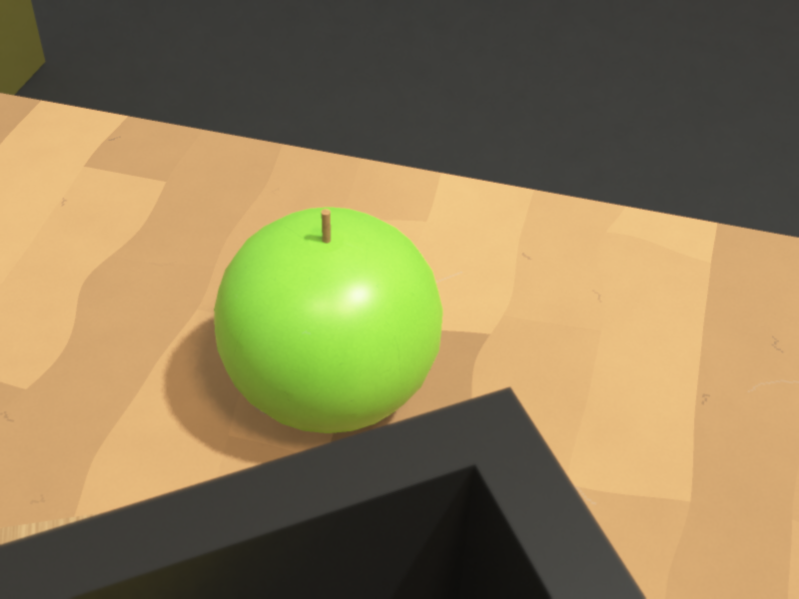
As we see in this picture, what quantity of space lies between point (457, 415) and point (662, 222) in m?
0.25

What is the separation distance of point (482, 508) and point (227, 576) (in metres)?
0.04

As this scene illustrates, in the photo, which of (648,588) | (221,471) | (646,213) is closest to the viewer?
(648,588)

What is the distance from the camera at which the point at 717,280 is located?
1.248ft

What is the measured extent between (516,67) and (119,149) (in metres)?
1.26

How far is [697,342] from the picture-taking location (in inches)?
14.11

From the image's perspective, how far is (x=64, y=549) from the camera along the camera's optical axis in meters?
0.16

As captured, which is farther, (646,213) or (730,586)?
(646,213)

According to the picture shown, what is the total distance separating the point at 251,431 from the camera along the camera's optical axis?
1.074 feet

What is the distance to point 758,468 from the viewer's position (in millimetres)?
322

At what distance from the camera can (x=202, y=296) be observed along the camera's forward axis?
0.37 meters

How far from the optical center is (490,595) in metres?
0.18

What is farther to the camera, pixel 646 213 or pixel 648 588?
pixel 646 213

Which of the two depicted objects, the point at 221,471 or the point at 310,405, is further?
the point at 221,471

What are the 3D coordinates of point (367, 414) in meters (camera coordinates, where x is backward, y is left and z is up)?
(-0.303, 0.009, -0.032)

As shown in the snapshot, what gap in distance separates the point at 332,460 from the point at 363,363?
11.9 cm

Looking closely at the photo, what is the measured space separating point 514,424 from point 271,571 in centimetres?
4.5

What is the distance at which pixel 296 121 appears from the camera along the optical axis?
1507 mm

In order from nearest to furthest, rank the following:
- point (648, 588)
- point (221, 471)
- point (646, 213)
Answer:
point (648, 588)
point (221, 471)
point (646, 213)

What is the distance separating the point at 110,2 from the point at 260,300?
5.149ft

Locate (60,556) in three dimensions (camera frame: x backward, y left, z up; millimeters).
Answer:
(-157, 49, -37)

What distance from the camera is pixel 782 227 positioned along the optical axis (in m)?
1.37

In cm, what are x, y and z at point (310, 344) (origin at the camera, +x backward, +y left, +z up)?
(-28.7, 2.4, -1.2)
